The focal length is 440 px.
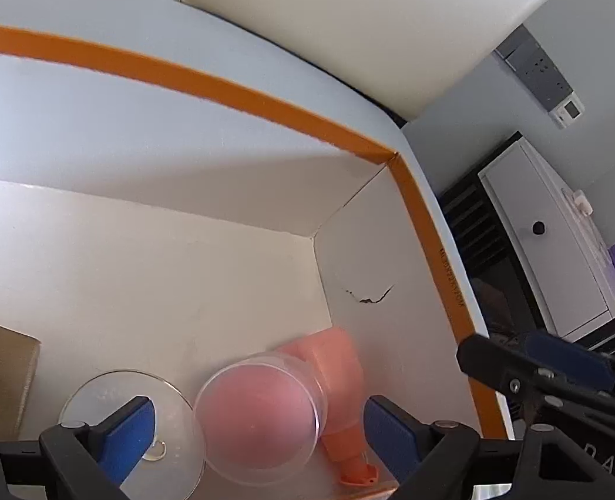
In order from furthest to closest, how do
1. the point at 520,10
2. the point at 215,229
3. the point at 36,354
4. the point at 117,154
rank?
the point at 520,10, the point at 215,229, the point at 117,154, the point at 36,354

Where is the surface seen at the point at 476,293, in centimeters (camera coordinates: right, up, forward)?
(47.2, -11.2, 115.8)

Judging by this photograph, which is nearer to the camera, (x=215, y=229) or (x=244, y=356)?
(x=244, y=356)

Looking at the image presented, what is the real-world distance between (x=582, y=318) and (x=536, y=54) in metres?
0.53

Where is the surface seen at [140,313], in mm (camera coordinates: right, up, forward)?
(-100, -37, 247)

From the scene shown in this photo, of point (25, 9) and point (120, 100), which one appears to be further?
point (25, 9)

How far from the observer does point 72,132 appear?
0.729ft

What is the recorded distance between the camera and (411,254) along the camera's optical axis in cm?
28.8

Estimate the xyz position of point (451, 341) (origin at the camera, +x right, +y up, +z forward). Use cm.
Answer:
(8.8, -5.3, 25.1)

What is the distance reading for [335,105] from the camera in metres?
0.61

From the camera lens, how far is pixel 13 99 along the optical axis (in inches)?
7.42

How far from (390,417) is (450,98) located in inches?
33.17

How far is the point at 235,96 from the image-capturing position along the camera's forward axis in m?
0.24

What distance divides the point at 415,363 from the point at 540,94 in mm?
846

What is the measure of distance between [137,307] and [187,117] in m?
0.12

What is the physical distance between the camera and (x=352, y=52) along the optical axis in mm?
641

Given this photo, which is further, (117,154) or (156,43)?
(156,43)

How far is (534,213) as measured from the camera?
2.671 ft

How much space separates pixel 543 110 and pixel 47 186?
995 mm

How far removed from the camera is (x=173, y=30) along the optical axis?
475mm

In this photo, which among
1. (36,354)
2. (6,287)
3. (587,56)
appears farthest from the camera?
(587,56)

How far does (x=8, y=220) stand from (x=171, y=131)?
11.4cm

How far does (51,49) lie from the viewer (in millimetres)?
175
